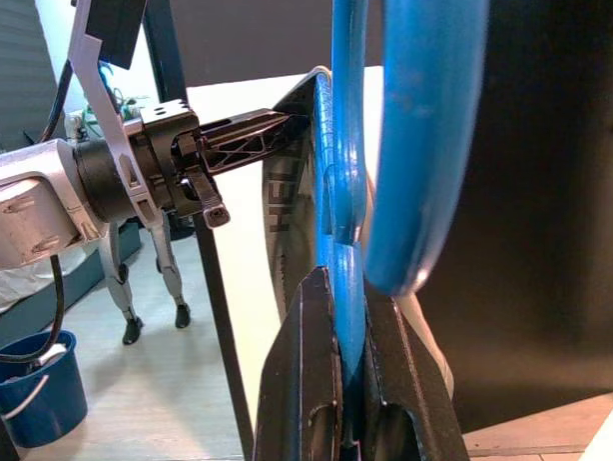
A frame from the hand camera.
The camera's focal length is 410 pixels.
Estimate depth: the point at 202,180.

About 22.3 cm

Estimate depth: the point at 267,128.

About 22.5 cm

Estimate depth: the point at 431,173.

About 6.8 cm

